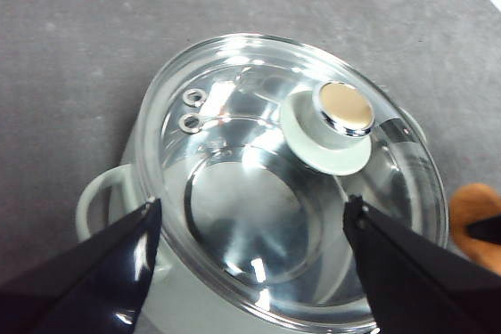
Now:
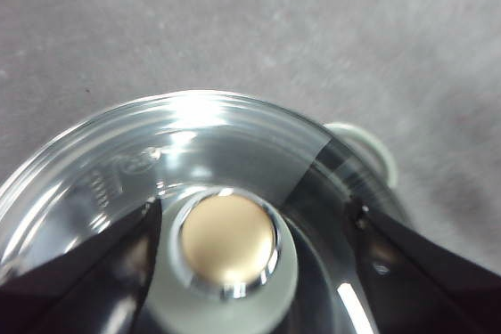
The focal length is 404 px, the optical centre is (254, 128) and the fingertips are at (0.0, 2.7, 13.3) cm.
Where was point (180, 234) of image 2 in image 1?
[319, 94]
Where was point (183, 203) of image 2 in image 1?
[317, 83]
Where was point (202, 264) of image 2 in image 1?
[332, 112]
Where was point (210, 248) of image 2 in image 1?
[337, 107]
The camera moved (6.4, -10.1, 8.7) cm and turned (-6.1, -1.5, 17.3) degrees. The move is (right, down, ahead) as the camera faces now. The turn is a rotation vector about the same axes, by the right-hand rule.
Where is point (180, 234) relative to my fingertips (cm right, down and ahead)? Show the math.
In image 1: (319, 94)
Lens distortion: small
Without the rotation = (319, 94) rotated by (6.1, 1.5, -17.3) degrees = (311, 31)
Shift in y = 31 − 234 = -203 px
Pixels from centre = 31 − 128 = -97 px
Depth = (focal length × move down − pixels from centre × move ahead) / shift = (404 × (-10.1) − (-97) × 8.7) / (-203) = (-4080.4 − (-843.9)) / (-203) = -3236.5 / (-203) = 15.9 cm
Right of the camera = (x − centre x) × depth / focal length = (180 − 254) × 15.9 / 404 = -2.9 cm
Down from the camera = (y − centre y) × depth / focal length = (234 − 128) × 15.9 / 404 = 4.2 cm
Offset = (right, down, depth) − fingertips = (-2.9, 4.2, 15.9) − (0.0, 2.7, 13.3) = (-2.9, 1.5, 2.6) cm
Between the fingers? no
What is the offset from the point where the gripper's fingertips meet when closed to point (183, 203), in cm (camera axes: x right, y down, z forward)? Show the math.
In image 1: (317, 83)
Lens distortion: small
Without the rotation = (317, 83) rotated by (6.1, 1.5, -17.3) degrees = (306, 20)
Shift in y = 20 − 203 = -183 px
Pixels from centre = 20 − 128 = -108 px
Depth = (focal length × move down − pixels from centre × move ahead) / shift = (404 × (-10.1) − (-108) × 8.7) / (-183) = (-4080.4 − (-939.6)) / (-183) = -3140.8 / (-183) = 17.2 cm
Right of the camera = (x − centre x) × depth / focal length = (183 − 254) × 17.2 / 404 = -3.0 cm
Down from the camera = (y − centre y) × depth / focal length = (203 − 128) × 17.2 / 404 = 3.2 cm
Offset = (right, down, depth) − fingertips = (-3.0, 3.2, 17.2) − (0.0, 2.7, 13.3) = (-3.0, 0.5, 3.9) cm
Between the fingers? no
